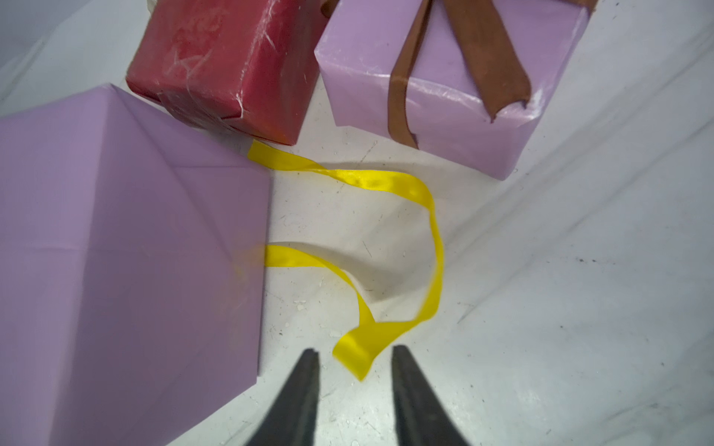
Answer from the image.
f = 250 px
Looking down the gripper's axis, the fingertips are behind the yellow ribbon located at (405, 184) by 13.1 centimetres.
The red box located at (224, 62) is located 19.8 centimetres from the end effector's fingertips.
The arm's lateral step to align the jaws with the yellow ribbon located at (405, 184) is 4.1 centimetres right.
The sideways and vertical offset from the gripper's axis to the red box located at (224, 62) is 9.4 centimetres left and 10.1 centimetres up.
